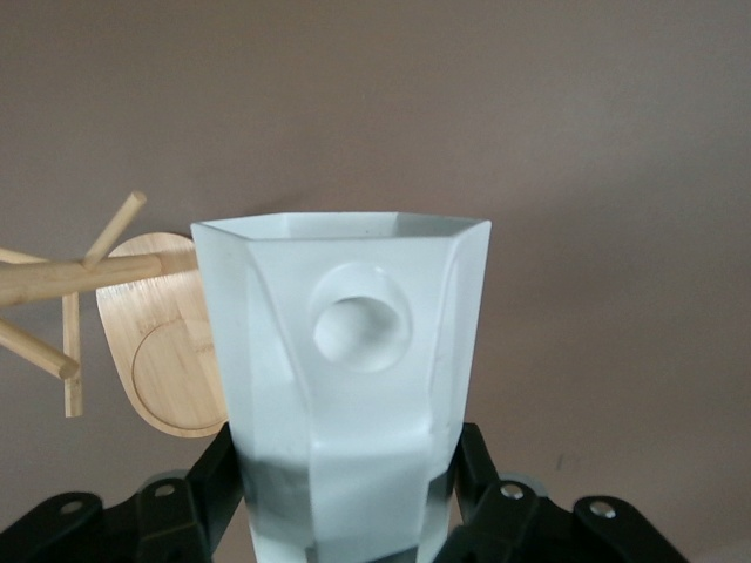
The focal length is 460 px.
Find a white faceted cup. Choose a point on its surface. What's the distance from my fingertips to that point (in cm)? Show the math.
Where the fingertips would meet: pixel (350, 458), depth ≈ 16.4 cm
White faceted cup: pixel (343, 313), depth ≈ 11.4 cm
Forward = object depth - fingertip depth = 11.4 - 16.4 = -5.0 cm
Right of the fingertips ≈ 0.1 cm
Down from the fingertips ≈ -5.5 cm
Distance = √(forward² + right² + down²) = √((-5.0)² + 0.1² + (-5.5)²) = 7.4 cm
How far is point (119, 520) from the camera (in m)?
0.106
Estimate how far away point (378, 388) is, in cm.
11.8
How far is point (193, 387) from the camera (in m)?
0.477
